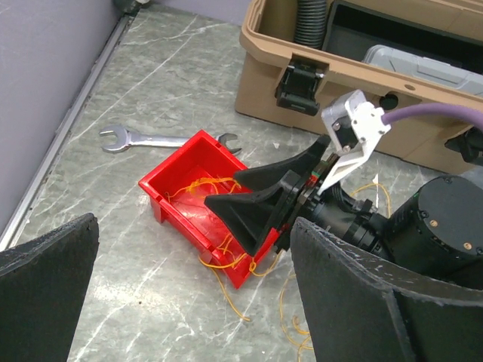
From the camera's view, which side of the gripper, left or right, is the same side the wrench at column 130, row 139 is on?
A: right
B: left

B

To set a sponge in the opposite half of the image from the wrench at column 130, row 139, should the robot put it in the right or left half?
A: right
B: left

A

